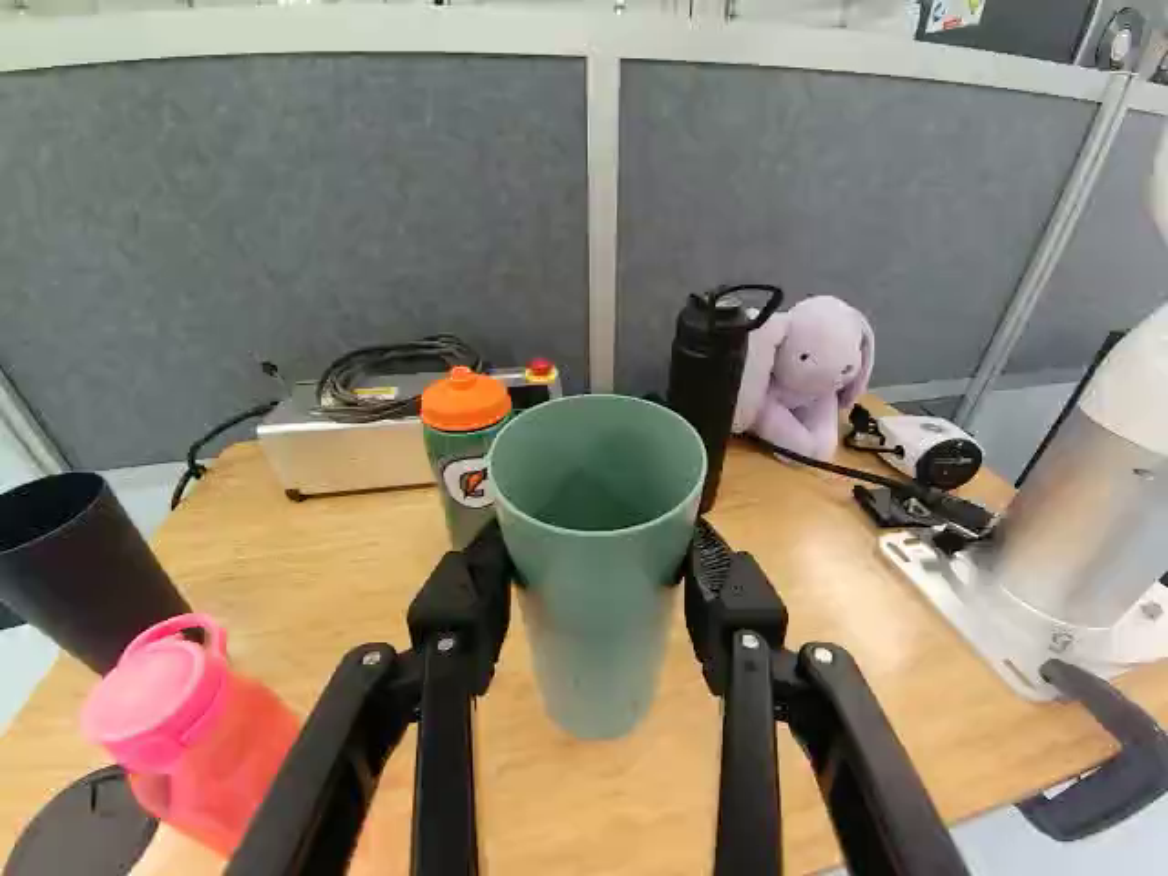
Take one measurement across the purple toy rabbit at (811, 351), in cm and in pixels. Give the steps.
True span ≈ 19.5 cm
Endpoints: (783, 444), (829, 296)
Span in pixels = √((829 − 783)² + (444 − 296)²) = 155 px
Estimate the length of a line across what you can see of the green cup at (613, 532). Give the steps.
True span ≈ 13.7 cm
Endpoints: (580, 396), (653, 696)
Span in pixels = √((653 − 580)² + (696 − 396)²) = 309 px
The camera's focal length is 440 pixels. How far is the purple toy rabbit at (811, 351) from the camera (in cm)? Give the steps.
Distance = focal length × true span ÷ span in pixels = 440 × 19.5 ÷ 155 = 55.4 cm
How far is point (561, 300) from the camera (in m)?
0.670
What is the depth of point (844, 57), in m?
0.558
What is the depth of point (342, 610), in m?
0.406
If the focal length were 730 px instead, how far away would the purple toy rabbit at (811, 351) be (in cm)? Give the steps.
Distance = focal length × true span ÷ span in pixels = 730 × 19.5 ÷ 155 = 91.8 cm
